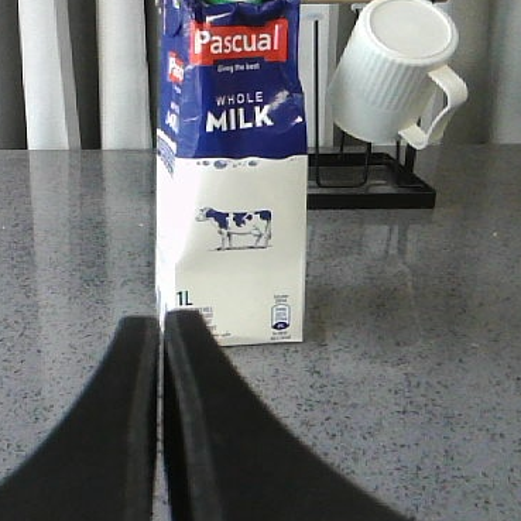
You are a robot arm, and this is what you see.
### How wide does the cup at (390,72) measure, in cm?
Something like 9.8 cm.

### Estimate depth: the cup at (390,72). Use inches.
Looks like 20.5 in.

